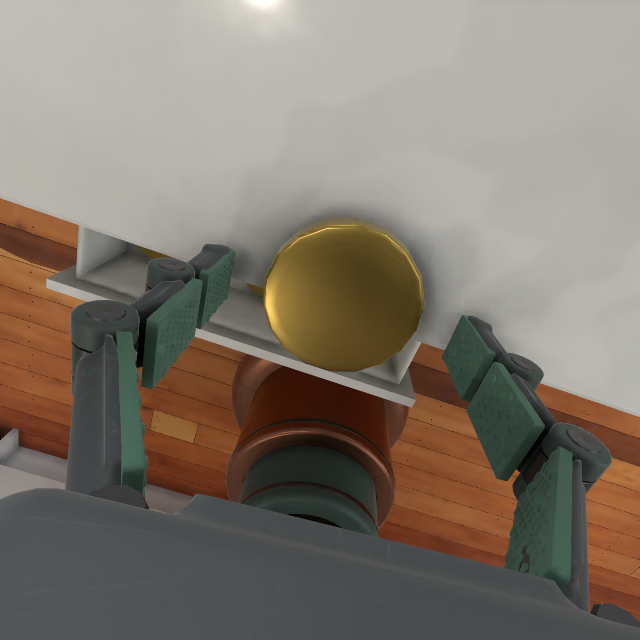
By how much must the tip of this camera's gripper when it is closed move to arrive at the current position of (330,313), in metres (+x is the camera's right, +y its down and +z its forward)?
(-0.005, -0.002, 0.010)

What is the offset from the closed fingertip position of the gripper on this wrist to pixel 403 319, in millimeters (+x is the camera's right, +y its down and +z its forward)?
(28, 1, 9)

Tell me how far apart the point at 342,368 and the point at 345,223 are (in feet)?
0.230

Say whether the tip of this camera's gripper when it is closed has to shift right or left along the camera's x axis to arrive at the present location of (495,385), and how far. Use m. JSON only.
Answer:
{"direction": "right", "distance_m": 0.052}

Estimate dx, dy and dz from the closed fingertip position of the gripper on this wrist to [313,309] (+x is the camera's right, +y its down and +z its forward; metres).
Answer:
(-0.013, -0.004, 0.010)

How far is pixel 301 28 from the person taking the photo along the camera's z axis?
0.147 meters

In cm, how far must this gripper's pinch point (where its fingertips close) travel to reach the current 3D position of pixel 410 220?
5.3

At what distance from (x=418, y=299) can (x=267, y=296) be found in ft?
0.222

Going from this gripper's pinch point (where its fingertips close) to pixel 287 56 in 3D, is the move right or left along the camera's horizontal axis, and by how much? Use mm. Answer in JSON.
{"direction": "left", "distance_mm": 22}

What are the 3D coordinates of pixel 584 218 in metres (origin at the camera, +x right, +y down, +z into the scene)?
(0.113, -0.043, 0.169)

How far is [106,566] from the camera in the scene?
0.037m

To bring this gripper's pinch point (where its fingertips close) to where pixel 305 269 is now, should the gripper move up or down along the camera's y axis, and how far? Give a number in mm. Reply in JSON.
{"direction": "up", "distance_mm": 21}

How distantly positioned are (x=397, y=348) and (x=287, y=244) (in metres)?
0.070

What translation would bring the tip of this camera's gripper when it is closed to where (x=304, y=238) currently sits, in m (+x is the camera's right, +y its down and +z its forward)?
(-0.016, -0.033, -0.003)

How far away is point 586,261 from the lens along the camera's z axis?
176mm

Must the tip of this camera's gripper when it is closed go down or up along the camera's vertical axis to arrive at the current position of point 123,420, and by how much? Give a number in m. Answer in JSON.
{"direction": "down", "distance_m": 0.020}

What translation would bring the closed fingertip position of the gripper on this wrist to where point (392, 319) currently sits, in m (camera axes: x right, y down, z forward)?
(0.023, 0.001, 0.010)

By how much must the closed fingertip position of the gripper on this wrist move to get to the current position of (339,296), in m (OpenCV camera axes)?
(-0.001, -0.010, 0.007)

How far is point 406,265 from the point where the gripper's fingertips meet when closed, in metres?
0.035

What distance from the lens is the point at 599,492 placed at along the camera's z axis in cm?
142.3
